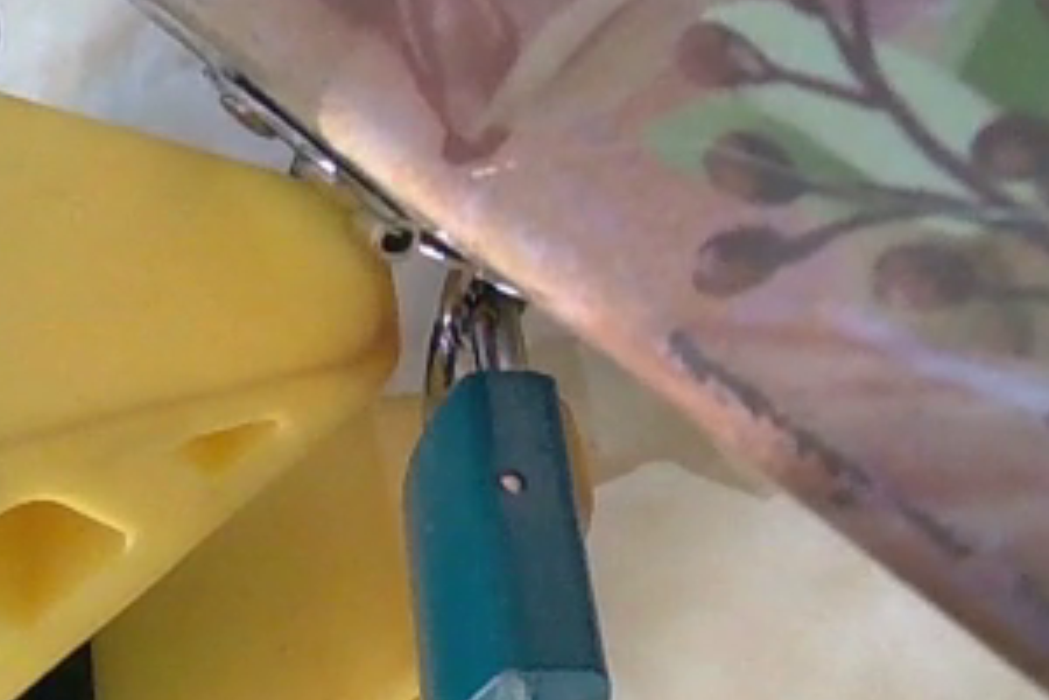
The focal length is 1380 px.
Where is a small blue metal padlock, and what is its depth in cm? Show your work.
Pixel: (498, 544)
Endpoints: (411, 548), (582, 533)
Apparent size = sqrt((582 - 411)^2 + (548 - 533)^2) = 172 px
Physical size ≈ 1.2 cm
Distance from the camera = focal length * physical size / apparent size = 1380 * 1.2 / 172 = 9.6 cm
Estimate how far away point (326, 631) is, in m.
0.127
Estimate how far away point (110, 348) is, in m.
0.086
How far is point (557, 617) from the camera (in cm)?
9.3
